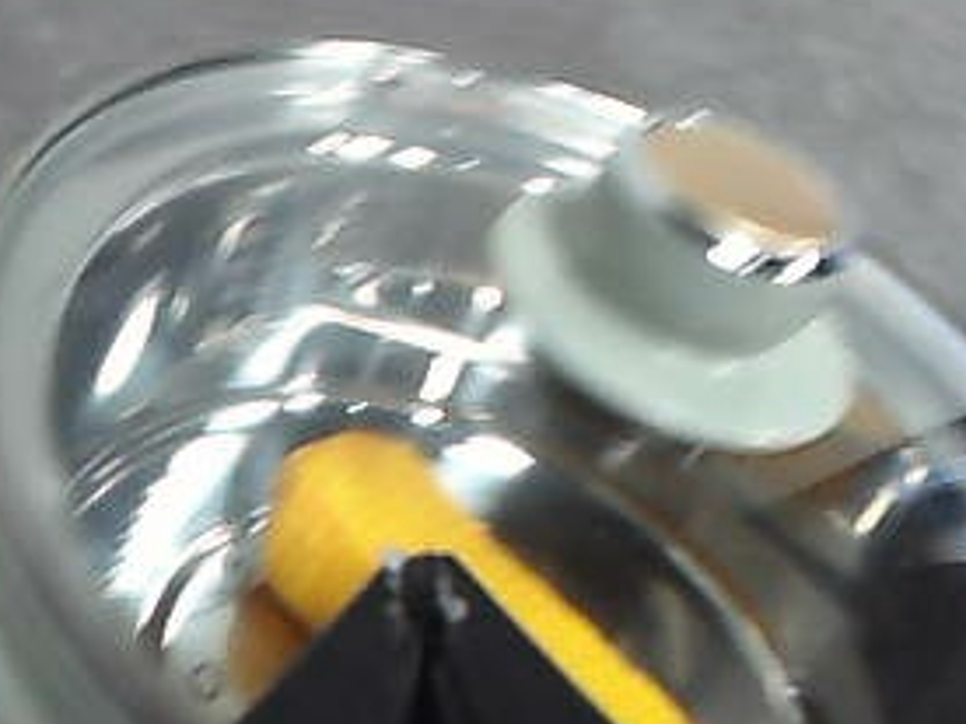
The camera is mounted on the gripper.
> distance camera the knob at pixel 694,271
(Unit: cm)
25.9 cm
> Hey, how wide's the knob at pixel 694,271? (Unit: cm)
5.6 cm
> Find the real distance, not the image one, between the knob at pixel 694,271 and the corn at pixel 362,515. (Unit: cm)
11.1 cm
